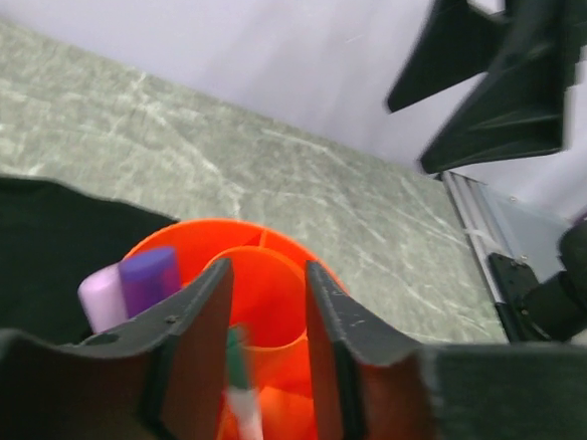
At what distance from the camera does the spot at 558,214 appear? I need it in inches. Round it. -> 29 inches
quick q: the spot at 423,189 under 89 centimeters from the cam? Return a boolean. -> true
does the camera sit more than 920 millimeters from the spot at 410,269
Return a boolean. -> false
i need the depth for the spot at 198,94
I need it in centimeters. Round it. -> 55 centimeters
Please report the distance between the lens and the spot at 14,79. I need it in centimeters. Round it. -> 42 centimeters
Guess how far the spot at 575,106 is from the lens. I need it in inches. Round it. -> 24 inches
